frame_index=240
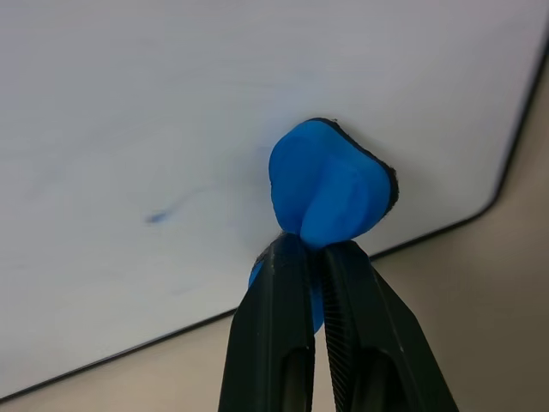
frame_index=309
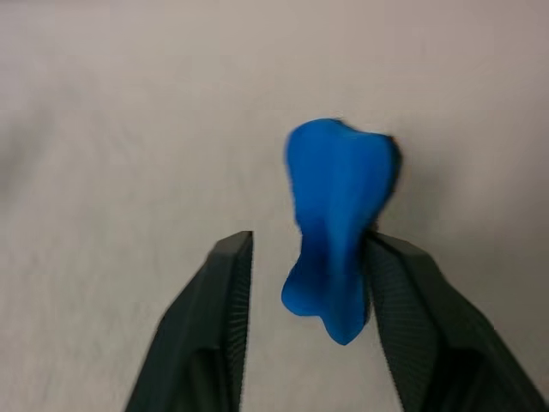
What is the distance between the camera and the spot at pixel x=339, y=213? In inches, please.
3.7 inches
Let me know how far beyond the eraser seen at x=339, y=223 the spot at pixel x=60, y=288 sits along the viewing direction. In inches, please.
2.9 inches
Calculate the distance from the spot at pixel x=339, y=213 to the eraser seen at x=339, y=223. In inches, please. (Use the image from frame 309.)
0.1 inches
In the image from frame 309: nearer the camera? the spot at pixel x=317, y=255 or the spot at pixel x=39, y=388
The spot at pixel x=317, y=255
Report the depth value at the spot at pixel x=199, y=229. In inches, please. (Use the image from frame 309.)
6.3 inches
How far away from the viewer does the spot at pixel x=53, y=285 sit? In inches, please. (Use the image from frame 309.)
6.6 inches
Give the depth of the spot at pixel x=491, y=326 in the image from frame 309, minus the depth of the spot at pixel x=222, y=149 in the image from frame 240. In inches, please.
-1.0 inches
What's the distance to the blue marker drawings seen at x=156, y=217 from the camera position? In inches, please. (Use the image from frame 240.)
3.9 inches
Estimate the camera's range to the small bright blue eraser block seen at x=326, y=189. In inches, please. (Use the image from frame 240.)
3.1 inches
